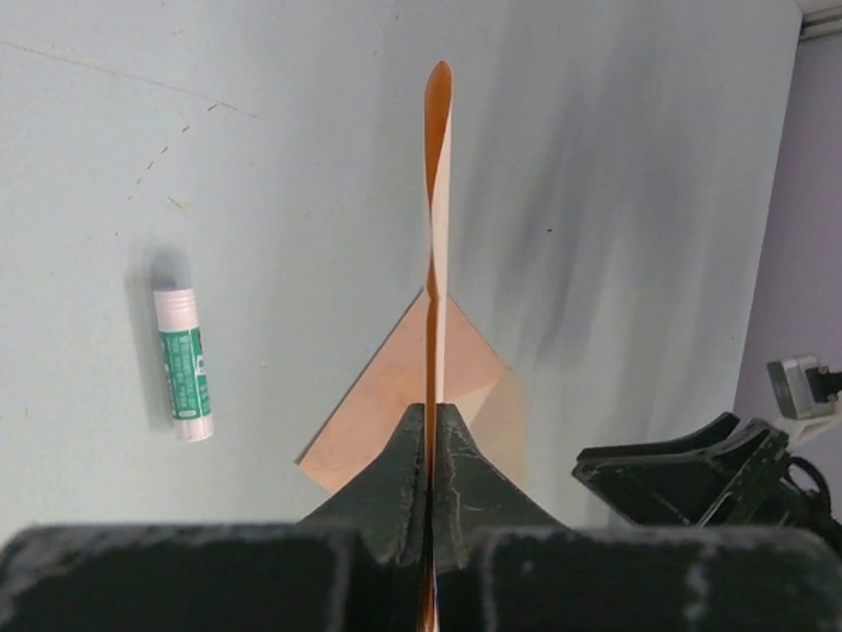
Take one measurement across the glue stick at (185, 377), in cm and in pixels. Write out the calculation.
Real size ≈ 8.0 cm
Edges: (173, 290), (194, 440)
Size in the image = sqrt((194 - 173)^2 + (440 - 290)^2) = 151 px
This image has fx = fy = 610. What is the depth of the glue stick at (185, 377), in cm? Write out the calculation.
Distance = focal length * real size / size in the image = 610 * 8.0 / 151 = 32.3 cm
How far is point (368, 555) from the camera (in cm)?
4.0
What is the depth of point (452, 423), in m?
0.127
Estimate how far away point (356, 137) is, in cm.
38.2
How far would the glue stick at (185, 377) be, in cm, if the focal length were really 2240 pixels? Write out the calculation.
Distance = focal length * real size / size in the image = 2240 * 8.0 / 151 = 118.7 cm
